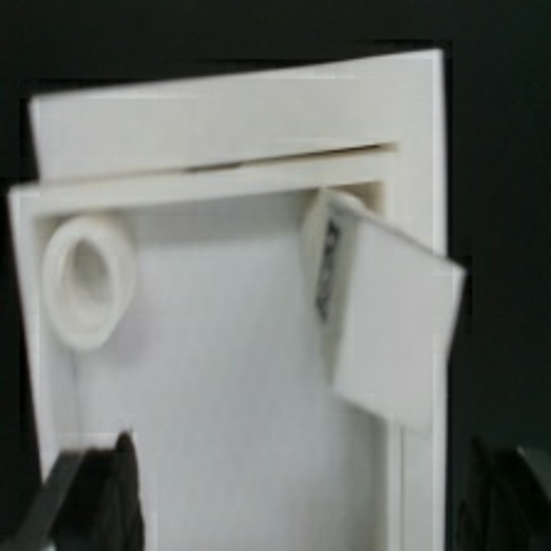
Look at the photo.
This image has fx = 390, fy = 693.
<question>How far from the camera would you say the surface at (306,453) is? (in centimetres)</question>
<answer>21.1</answer>
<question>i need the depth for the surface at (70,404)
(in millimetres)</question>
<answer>192</answer>
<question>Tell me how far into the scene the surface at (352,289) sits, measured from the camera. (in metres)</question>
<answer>0.111</answer>
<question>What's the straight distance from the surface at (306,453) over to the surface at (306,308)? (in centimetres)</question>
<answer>4.6</answer>
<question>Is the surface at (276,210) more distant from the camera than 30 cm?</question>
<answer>no</answer>
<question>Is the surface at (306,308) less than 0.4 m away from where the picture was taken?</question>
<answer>yes</answer>
